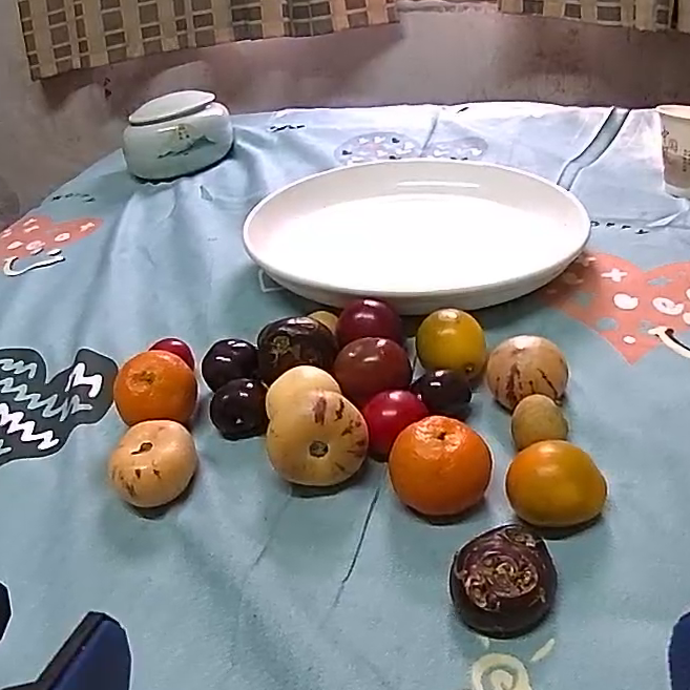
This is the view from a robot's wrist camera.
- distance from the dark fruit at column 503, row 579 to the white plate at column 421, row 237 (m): 0.329
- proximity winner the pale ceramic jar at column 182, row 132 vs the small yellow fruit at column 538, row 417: small yellow fruit
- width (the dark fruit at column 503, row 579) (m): 0.041
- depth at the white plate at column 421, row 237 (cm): 48.8
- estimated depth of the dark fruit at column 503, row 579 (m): 0.233
